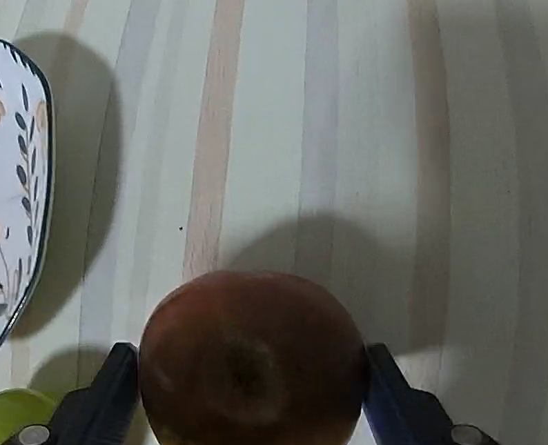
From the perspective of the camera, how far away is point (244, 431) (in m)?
0.088

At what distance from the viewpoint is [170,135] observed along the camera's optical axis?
0.534 ft

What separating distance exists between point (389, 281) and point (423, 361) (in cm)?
3.1

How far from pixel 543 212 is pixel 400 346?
7.2 cm

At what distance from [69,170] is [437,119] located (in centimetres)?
15.1

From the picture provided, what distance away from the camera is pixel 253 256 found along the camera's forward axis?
150 mm

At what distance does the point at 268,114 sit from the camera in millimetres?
157

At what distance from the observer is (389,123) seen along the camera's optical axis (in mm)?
149

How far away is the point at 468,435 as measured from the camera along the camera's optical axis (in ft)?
0.240

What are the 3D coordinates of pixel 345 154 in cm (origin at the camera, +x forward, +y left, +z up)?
(15.0, -2.6, 2.4)

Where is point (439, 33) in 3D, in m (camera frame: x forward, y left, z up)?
(0.151, -0.067, 0.076)

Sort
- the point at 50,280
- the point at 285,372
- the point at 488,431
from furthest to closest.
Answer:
the point at 50,280, the point at 488,431, the point at 285,372

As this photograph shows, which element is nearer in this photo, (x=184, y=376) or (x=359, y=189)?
(x=184, y=376)

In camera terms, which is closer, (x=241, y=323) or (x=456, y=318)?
(x=241, y=323)

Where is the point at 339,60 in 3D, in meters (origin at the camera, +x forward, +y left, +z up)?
(0.156, -0.026, 0.063)

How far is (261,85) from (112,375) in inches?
4.60

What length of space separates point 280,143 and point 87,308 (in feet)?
0.327

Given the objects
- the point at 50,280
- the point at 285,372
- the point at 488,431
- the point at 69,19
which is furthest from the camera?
the point at 69,19

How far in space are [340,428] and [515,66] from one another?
0.482 ft

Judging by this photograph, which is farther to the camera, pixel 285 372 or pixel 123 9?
pixel 123 9

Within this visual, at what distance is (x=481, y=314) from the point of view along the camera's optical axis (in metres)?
0.133

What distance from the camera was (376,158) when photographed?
148 mm

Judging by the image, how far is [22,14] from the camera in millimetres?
193
